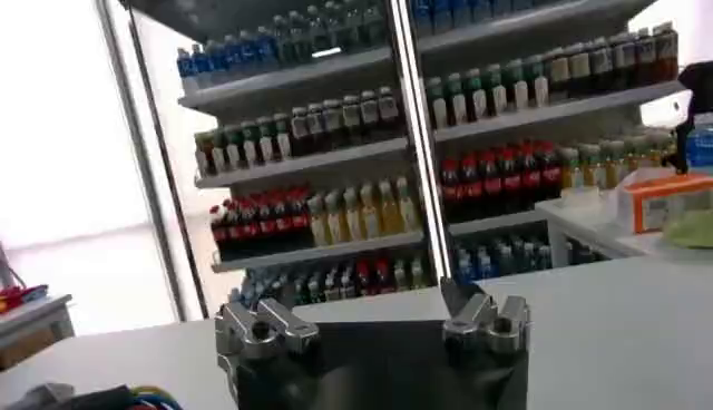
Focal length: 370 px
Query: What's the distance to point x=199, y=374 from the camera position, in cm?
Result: 53.3 cm
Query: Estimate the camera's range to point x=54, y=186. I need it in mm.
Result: 2310 mm
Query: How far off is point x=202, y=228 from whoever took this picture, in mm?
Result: 2218 mm
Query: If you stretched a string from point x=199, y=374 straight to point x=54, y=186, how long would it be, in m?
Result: 2.497 m
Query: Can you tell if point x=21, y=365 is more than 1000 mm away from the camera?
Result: no
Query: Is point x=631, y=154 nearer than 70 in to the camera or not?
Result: yes
